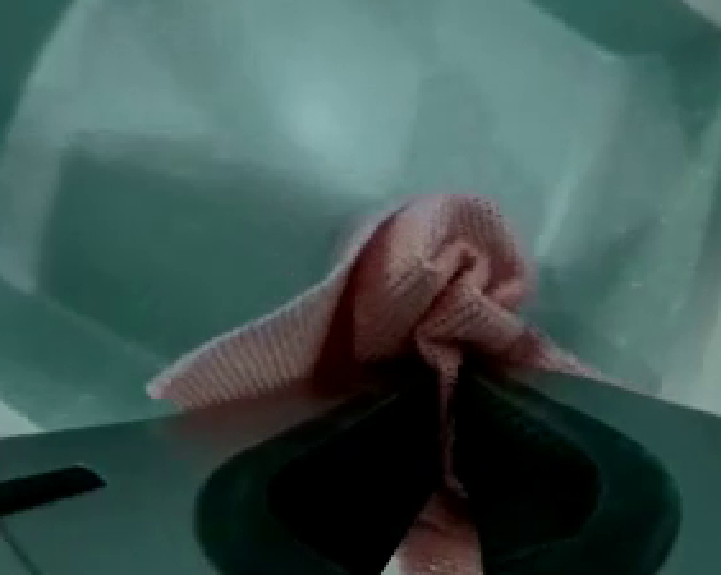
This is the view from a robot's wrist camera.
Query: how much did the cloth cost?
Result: i can't tell what the cloth cost from a photo.
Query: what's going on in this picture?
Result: a gripper is pinching a bunched-up piece of ribbed fabric in front of a smooth, blurry surface.
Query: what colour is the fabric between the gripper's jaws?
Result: it's pink.
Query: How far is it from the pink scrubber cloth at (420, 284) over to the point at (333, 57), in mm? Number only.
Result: 69
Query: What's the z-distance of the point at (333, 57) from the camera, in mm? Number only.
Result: 98
